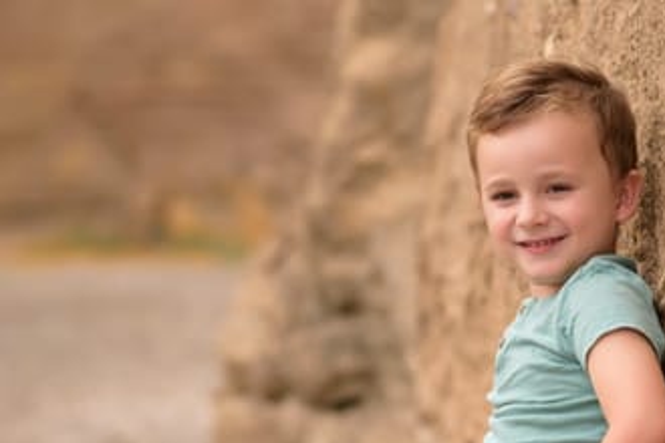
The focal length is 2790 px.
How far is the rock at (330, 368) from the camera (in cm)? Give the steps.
Edge pixels: (287, 362), (376, 362)
Physical size ≈ 26.5 cm
Apparent size = 376 − 287 = 89 px
Depth = focal length × physical size / apparent size = 2790 × 26.5 / 89 = 830.7 cm
